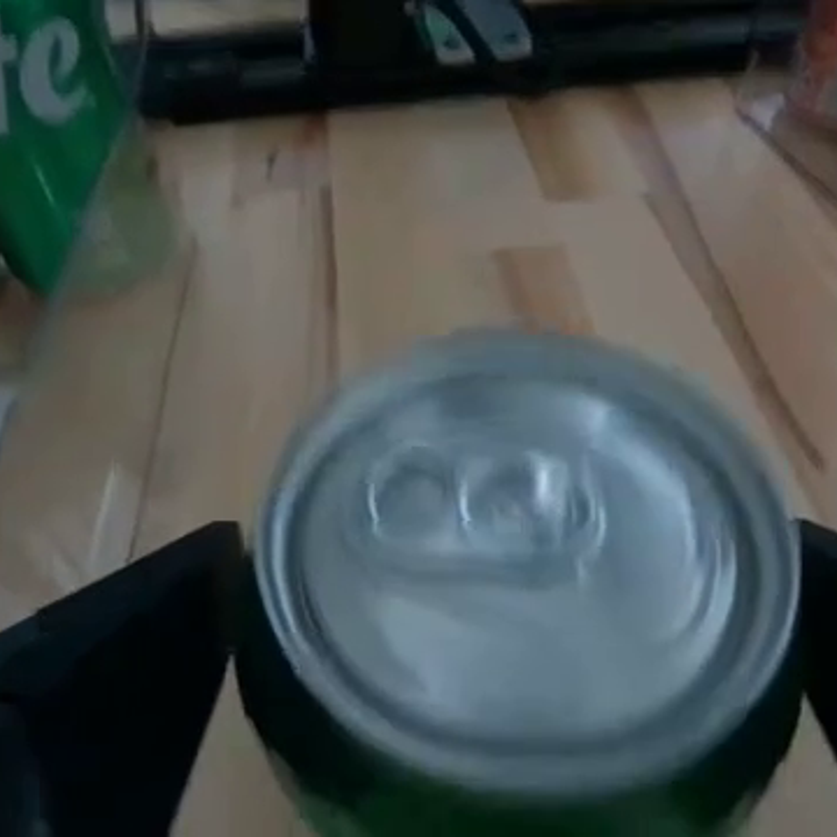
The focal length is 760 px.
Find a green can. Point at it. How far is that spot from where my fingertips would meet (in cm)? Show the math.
Where the fingertips would meet: at (488, 550), depth ≈ 10.9 cm
Green can: at (517, 673), depth ≈ 7.6 cm
Forward = object depth - fingertip depth = 7.6 - 10.9 = -3.3 cm
Right of the fingertips ≈ 0.0 cm
Down from the fingertips ≈ 0.7 cm
Straight-line distance = sqrt(forward^2 + right^2 + down^2) = sqrt((-3.3)^2 + 0.0^2 + 0.7^2) = 3.4 cm
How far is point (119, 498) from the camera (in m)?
0.235
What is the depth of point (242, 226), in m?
0.329
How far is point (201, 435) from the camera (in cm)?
25.0
